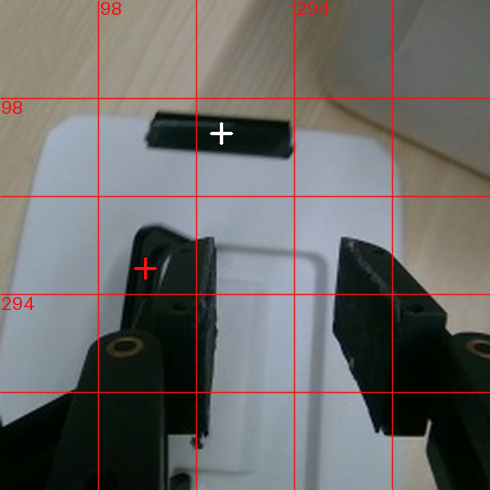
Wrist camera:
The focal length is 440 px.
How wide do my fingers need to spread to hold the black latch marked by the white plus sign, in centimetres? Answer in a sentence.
My estimate is 1.7 cm.
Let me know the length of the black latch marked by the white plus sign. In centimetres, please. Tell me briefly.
Around 6.8 cm, longest side.
